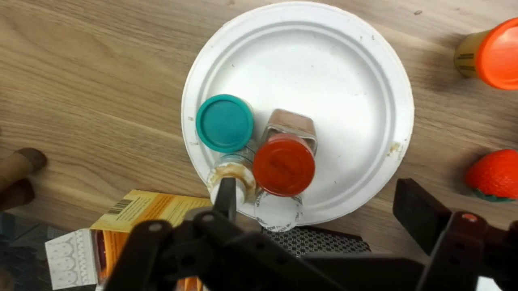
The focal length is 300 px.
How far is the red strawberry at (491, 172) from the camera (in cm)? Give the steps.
True span: about 4.1 cm
Edge pixels: (491, 152), (491, 197)
Span in the image = 197 - 152 = 45 px
Distance = focal length * true span / span in the image = 300 * 4.1 / 45 = 27.3 cm
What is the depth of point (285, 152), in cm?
20.1
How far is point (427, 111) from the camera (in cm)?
28.6
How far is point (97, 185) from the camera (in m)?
0.35
